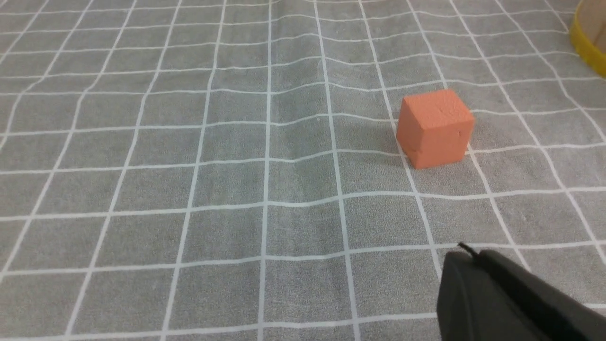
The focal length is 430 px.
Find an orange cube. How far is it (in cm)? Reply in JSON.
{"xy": [436, 120], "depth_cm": 27.0}
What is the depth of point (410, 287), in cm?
22.4
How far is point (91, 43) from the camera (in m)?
0.400
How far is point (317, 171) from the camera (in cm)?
28.2
